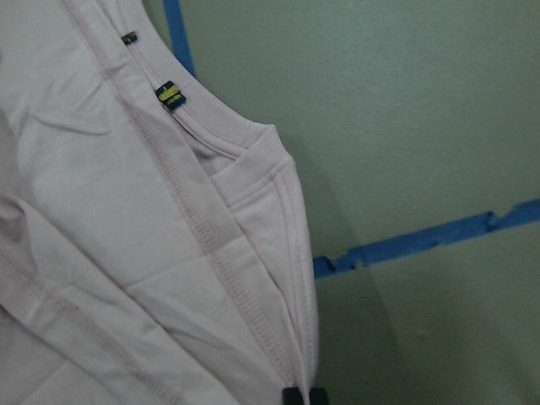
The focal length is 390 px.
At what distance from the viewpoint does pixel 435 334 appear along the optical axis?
6.93 inches

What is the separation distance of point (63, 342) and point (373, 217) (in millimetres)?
168

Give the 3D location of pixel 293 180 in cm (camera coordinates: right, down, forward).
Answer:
(1.1, -1.0, 19.1)

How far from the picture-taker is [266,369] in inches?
6.96

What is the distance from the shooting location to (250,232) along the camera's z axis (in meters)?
0.196

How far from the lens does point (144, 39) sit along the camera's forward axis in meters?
0.235

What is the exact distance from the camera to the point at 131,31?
238 mm

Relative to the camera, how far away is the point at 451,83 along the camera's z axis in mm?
203

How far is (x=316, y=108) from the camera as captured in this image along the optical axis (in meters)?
0.211

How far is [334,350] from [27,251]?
0.553 ft

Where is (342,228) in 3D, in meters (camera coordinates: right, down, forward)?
(0.035, 0.013, 0.194)

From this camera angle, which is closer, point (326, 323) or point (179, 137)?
point (326, 323)

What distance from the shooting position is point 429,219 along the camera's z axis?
0.188 metres

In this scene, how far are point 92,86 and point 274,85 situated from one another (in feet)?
0.350

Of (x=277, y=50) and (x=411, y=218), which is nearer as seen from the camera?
(x=411, y=218)

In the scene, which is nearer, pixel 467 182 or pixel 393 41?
pixel 467 182

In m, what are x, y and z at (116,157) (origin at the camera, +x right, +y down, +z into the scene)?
(-0.086, -0.024, 0.216)

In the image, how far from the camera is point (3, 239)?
0.697 ft

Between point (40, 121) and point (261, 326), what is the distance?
0.568 feet

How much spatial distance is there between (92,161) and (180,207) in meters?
0.060

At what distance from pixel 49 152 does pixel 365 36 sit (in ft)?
0.625
